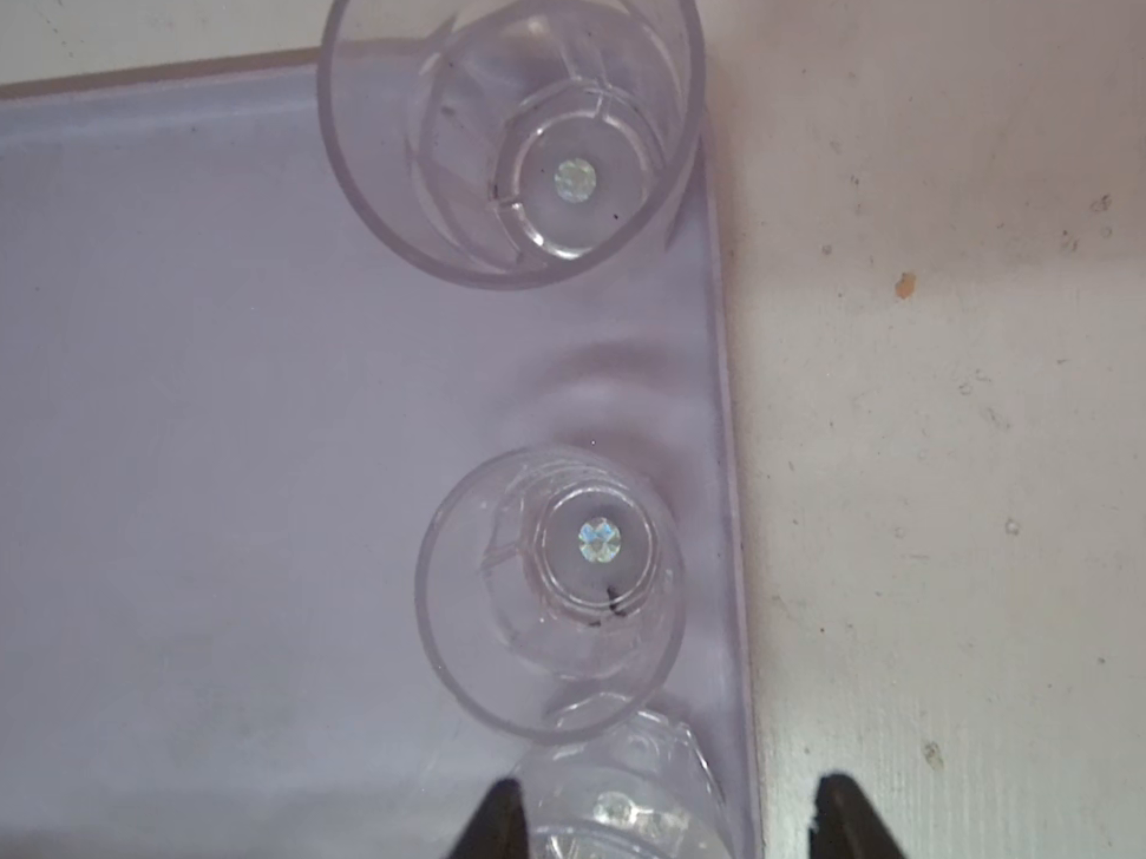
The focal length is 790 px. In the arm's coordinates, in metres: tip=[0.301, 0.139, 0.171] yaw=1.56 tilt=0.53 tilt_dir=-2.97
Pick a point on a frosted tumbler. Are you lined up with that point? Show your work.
Frosted tumbler: at (581, 128)
Where the gripper would land: (704, 571)
Gap right in the image: about -0.038 m
Gap up in the image: about 0.133 m
Image right, in the arm's axes = (cos(yaw), sin(yaw)) = (cos(1.56), sin(1.56)) = (0.011, 1.000)
Image up, in the arm's axes = (-sin(yaw), cos(yaw)) = (-1.000, 0.011)
Move = gap right * image right + gap up * image up = -0.038 * (0.011, 1.000) + 0.133 * (-1.000, 0.011) = (-0.133, -0.037) m
New position = tip + move = (0.301, 0.139) + (-0.133, -0.037) = (0.168, 0.102) m
Length of the move = sqrt((-0.133)^2 + (-0.037)^2) = 0.138 m
Lined up (within 0.02 m)? 0.138 >= 0.02, so no
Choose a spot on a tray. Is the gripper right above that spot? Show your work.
Tray: at (61, 418)
Where the gripper would land: (704, 571)
Gap right in the image: about -0.218 m
Gap up in the image: about 0.047 m
Image right, in the arm's axes = (cos(yaw), sin(yaw)) = (cos(1.56), sin(1.56)) = (0.011, 1.000)
Image up, in the arm's axes = (-sin(yaw), cos(yaw)) = (-1.000, 0.011)
Move = gap right * image right + gap up * image up = -0.218 * (0.011, 1.000) + 0.047 * (-1.000, 0.011) = (-0.049, -0.217) m
New position = tip + move = (0.301, 0.139) + (-0.049, -0.217) = (0.252, -0.078) m
Length of the move = sqrt((-0.049)^2 + (-0.217)^2) = 0.222 m
Lined up (within 0.02 m)? 0.222 >= 0.02, so no
